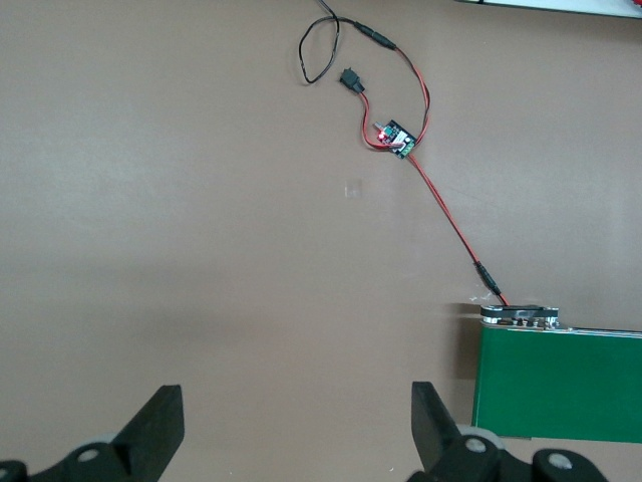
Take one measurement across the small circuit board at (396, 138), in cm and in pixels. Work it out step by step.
True size ≈ 6.5 cm
Opposite edges: (376, 122), (410, 150)
Apparent size = √((410 − 376)² + (150 − 122)²) = 44 px
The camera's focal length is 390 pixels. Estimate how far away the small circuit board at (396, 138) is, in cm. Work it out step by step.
Depth = focal length × true size / apparent size = 390 × 6.5 / 44 = 57.6 cm
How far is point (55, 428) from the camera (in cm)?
58.4
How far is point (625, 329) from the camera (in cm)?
60.1
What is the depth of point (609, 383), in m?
0.528
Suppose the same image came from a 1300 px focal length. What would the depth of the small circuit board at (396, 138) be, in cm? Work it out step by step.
Depth = focal length × true size / apparent size = 1300 × 6.5 / 44 = 192.0 cm
